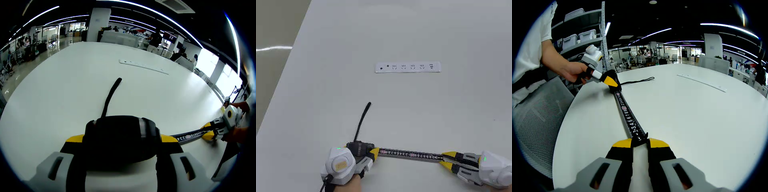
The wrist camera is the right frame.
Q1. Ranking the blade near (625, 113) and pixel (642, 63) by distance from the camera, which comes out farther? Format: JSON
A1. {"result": "pixel (642, 63)"}

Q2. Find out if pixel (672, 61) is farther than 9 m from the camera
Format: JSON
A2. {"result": false}

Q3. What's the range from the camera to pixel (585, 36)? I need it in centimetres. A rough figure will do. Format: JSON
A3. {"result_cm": 81}

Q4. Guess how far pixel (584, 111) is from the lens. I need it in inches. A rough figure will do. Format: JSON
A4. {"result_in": 9}

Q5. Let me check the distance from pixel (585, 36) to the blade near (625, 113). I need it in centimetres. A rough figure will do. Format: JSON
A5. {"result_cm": 144}

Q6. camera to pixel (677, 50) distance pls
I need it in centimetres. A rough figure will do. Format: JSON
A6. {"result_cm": 528}

